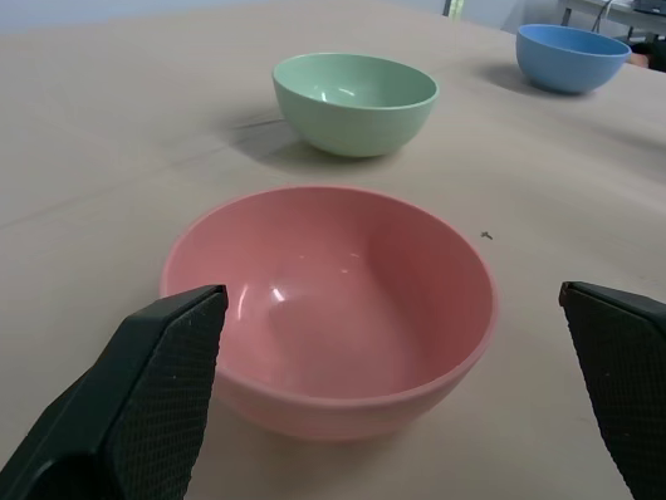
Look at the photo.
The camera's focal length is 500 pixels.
Depth check: which is nearer the camera, pixel (x=365, y=170) or the pink bowl seen at (x=332, y=305)?
=> The pink bowl seen at (x=332, y=305)
Depth check: which is nearer the camera, pixel (x=352, y=251) or pixel (x=628, y=205)?
=> Pixel (x=352, y=251)
Depth check: which is nearer the camera, pixel (x=644, y=280) or pixel (x=293, y=489)?
=> Pixel (x=293, y=489)
